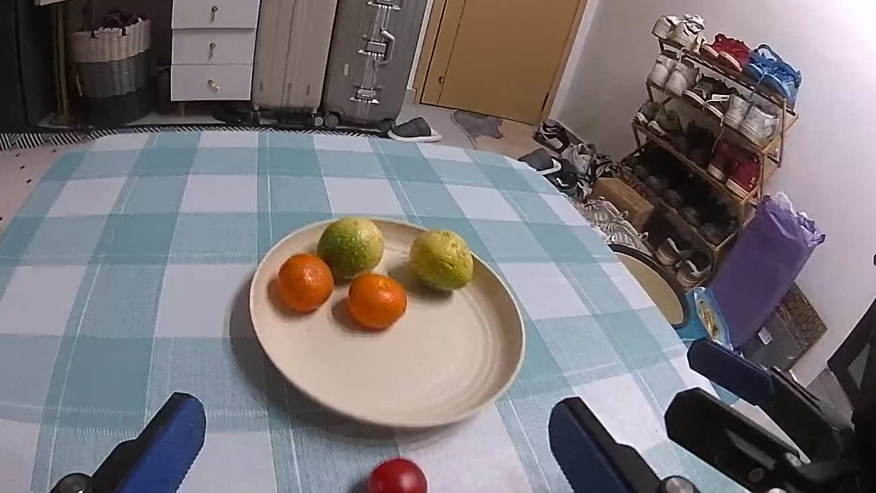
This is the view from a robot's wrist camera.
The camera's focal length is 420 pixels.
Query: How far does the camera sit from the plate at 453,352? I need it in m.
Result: Somewhere near 0.308 meters.
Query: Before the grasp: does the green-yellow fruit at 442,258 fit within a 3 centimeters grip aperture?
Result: no
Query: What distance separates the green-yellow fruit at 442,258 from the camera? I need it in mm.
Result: That's 332 millimeters.
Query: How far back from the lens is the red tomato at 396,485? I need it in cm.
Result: The red tomato at 396,485 sits about 21.6 centimeters away.
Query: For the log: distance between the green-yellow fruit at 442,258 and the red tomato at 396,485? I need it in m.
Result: It comes to 0.182 meters.
